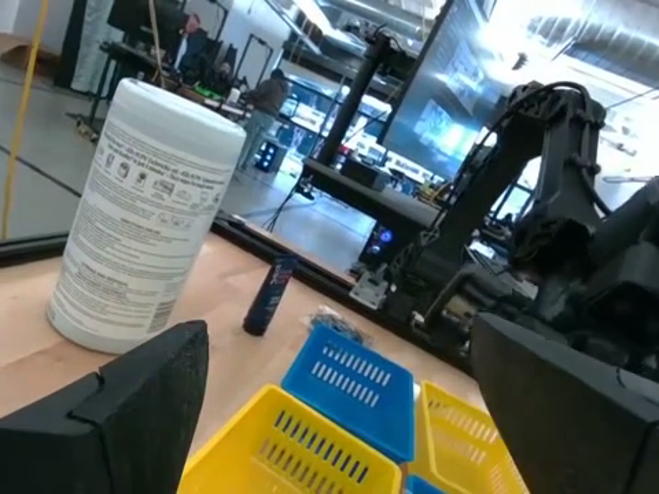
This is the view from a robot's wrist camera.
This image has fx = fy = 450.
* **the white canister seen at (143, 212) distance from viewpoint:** 32cm
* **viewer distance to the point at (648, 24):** 385cm
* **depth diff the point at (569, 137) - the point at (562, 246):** 9cm
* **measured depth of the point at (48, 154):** 331cm
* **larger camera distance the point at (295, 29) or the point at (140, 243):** The point at (295, 29)
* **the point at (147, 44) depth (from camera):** 431cm
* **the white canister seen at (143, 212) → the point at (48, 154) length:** 370cm
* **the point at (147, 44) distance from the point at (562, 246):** 486cm
